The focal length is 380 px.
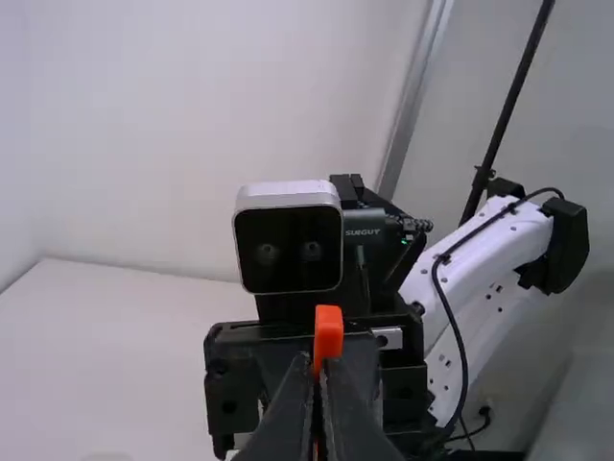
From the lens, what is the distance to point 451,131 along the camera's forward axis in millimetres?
866

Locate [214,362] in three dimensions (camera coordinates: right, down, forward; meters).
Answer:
(-0.044, 0.056, 0.162)

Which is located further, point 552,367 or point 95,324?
point 552,367

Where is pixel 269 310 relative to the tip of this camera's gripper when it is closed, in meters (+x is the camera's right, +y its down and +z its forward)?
(-0.024, 0.005, 0.099)

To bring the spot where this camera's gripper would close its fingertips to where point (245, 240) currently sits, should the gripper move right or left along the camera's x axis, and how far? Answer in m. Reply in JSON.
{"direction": "left", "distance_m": 0.029}

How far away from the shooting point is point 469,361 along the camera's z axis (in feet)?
1.412

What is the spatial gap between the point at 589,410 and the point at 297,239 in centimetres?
158.1

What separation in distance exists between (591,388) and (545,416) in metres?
0.180

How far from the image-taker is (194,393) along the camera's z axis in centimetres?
63.0

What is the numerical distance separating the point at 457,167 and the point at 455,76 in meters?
0.207

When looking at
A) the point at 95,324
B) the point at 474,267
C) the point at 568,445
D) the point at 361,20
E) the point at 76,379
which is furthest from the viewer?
the point at 568,445

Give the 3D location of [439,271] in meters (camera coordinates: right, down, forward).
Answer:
(0.114, 0.034, 0.343)

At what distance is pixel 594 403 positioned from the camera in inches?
49.58

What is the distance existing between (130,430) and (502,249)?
55.7 centimetres

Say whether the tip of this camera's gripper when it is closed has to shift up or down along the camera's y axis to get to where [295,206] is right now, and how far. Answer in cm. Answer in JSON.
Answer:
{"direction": "up", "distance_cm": 4.5}

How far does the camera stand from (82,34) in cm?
73.3

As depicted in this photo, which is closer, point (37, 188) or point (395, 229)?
point (395, 229)

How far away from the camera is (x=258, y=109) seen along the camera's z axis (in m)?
0.824

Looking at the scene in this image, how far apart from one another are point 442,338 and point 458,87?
0.612 metres

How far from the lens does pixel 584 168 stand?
938 millimetres

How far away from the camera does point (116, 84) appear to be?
0.773m

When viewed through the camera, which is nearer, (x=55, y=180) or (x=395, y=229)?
(x=395, y=229)

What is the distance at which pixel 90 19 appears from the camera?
725 millimetres

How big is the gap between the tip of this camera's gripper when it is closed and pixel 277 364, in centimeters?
5.9

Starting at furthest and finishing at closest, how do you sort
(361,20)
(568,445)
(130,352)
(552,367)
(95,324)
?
(568,445), (552,367), (361,20), (95,324), (130,352)

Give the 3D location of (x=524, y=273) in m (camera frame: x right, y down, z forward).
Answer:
(0.230, 0.043, 0.409)

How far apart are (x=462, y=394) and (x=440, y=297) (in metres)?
0.170
